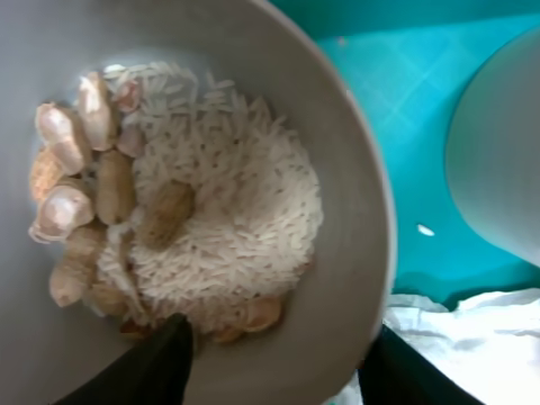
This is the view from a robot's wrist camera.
> Farther one, the surface at 255,264 or the surface at 79,29? Tell me briefly.
The surface at 255,264 is the more distant one.
> Farther one, the surface at 299,263 or the surface at 512,246? Tell me briefly.
The surface at 299,263 is the more distant one.
> What's the depth to the surface at 141,88 (cm)? Tell me briefly.
Its depth is about 10.6 cm.
> How distant is the surface at 325,349 from the surface at 299,263 (cm)? Tell me briefly.
3.0 cm or so.
